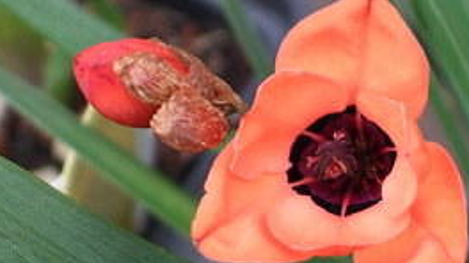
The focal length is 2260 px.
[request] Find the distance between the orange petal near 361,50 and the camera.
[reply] 40.9 centimetres.
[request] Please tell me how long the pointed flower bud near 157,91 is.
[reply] 3.1 centimetres.
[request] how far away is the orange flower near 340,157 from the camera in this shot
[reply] 42.8 centimetres.
